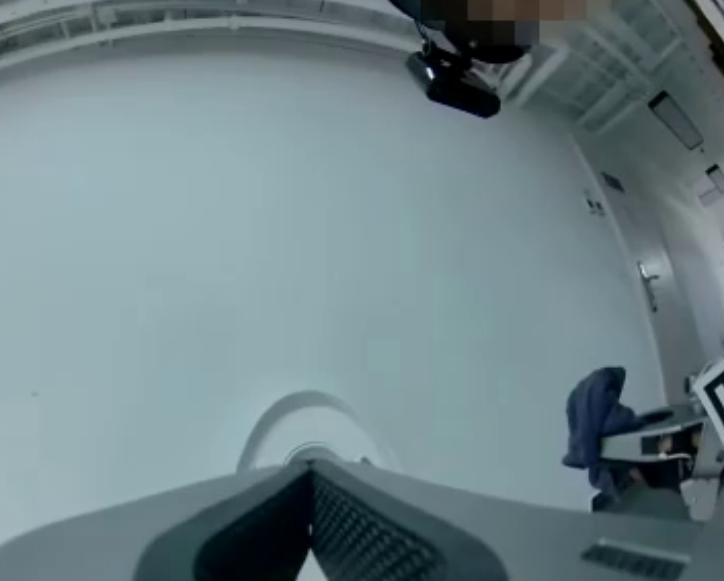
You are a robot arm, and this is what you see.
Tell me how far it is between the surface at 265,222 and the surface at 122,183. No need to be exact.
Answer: 47 centimetres
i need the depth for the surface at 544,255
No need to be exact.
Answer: 128 centimetres
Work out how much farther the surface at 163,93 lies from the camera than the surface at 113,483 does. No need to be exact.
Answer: 42 centimetres
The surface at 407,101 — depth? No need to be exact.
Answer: 133 centimetres
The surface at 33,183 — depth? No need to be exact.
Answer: 62 centimetres
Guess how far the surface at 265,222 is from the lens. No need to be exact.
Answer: 86 centimetres
